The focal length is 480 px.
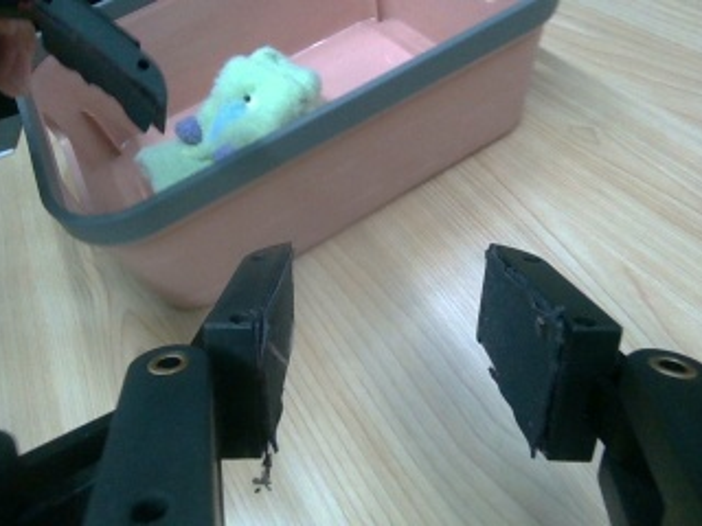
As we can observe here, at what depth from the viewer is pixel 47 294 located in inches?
10.98

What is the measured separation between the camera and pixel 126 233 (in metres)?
0.184

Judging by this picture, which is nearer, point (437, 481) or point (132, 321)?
point (437, 481)

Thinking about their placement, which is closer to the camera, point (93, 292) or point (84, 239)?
point (84, 239)

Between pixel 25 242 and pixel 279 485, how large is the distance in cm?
24.0

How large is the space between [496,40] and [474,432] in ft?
0.569

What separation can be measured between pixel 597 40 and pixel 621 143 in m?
0.100

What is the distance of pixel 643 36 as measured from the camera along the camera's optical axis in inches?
12.60

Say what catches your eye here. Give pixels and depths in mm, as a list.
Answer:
- tub (338, 187): 237 mm
- toy (229, 108): 272 mm

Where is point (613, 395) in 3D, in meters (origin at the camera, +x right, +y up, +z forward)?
(0.040, -0.020, 0.072)

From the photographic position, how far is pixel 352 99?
19.7 centimetres

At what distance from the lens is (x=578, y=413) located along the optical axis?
0.254 ft

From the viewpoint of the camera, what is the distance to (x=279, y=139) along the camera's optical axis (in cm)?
19.1

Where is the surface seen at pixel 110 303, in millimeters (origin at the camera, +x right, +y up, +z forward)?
(-137, -23, 267)

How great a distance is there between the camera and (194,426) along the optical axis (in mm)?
57

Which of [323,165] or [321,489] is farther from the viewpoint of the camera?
[323,165]

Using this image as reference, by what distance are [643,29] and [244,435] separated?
376 mm

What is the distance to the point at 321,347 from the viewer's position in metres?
0.231
